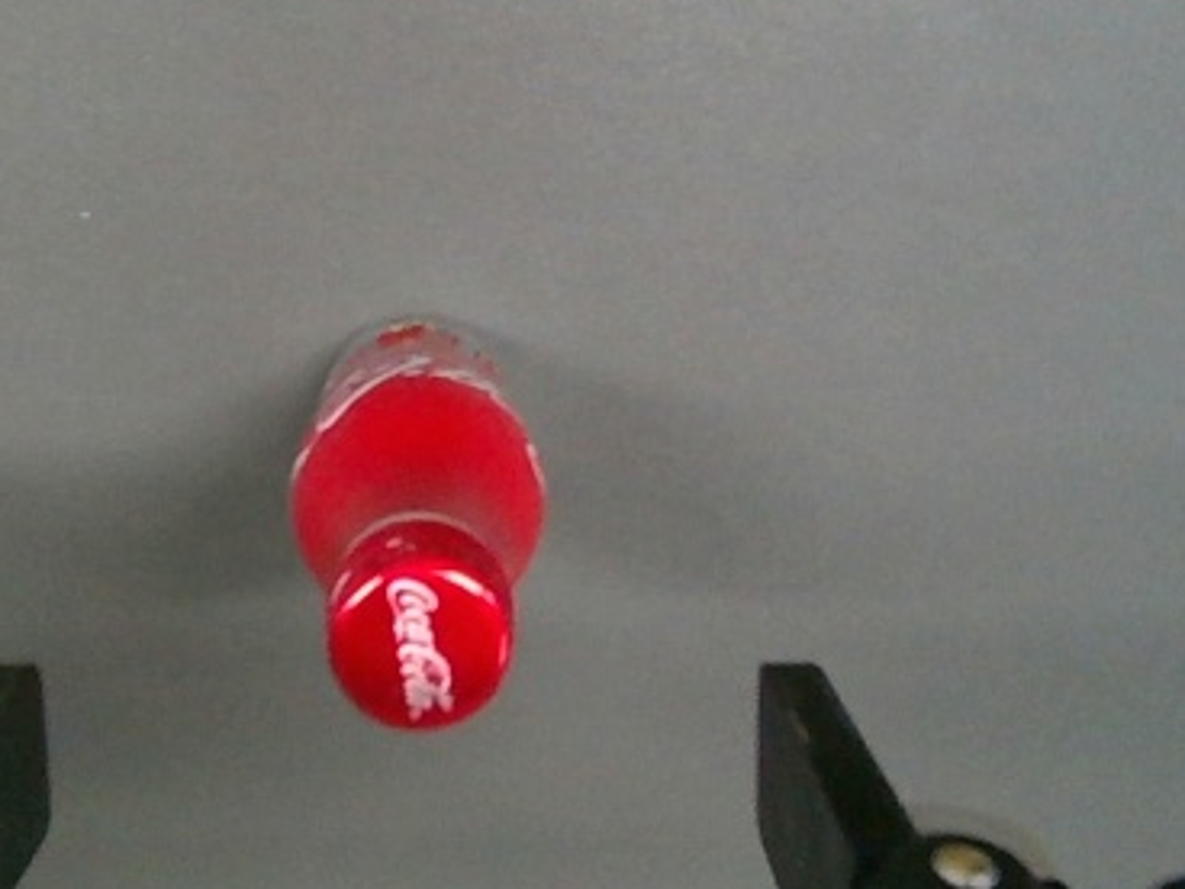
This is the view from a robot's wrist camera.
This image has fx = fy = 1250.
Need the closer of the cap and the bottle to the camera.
cap
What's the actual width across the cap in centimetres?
2.6
